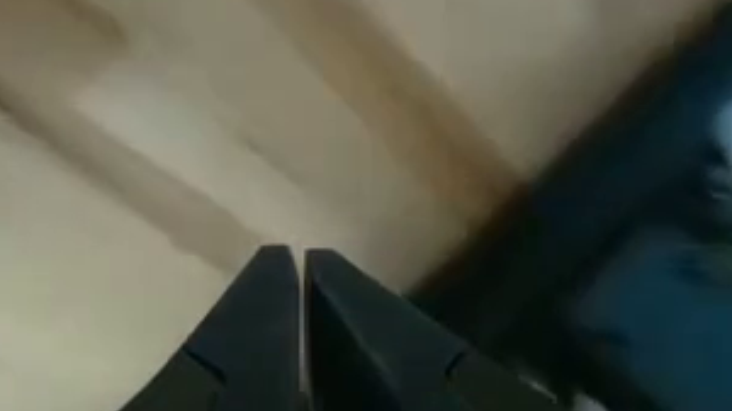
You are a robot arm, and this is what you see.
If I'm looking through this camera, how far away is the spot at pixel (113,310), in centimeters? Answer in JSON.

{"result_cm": 14.8}

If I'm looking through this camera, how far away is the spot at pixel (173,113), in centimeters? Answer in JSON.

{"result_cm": 12.9}

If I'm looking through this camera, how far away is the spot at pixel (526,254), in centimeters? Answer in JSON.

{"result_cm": 18.2}

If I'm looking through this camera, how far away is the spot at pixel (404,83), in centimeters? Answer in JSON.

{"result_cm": 15.1}

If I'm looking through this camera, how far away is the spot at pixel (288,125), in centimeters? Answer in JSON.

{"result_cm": 14.3}

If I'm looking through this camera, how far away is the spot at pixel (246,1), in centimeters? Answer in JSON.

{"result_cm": 12.3}

